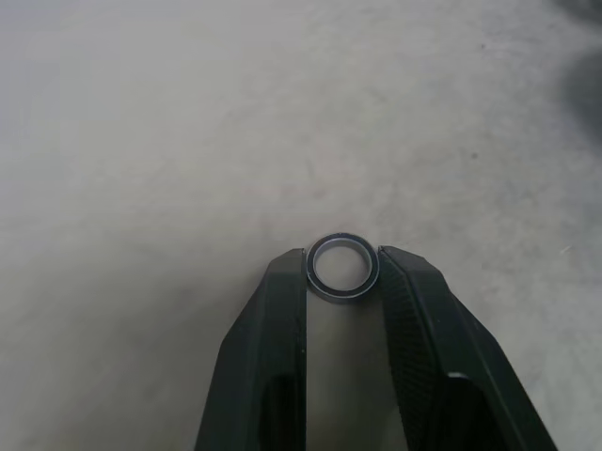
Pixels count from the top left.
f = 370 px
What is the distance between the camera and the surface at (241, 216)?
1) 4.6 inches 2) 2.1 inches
1
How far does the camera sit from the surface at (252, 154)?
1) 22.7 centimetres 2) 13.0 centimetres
2
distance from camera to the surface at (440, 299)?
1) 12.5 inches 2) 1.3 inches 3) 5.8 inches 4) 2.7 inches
4
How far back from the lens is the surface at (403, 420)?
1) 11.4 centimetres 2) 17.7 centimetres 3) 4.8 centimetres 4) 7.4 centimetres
4
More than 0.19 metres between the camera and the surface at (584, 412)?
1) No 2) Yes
1
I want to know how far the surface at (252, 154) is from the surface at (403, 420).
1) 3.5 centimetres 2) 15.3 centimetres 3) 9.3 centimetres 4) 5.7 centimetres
3
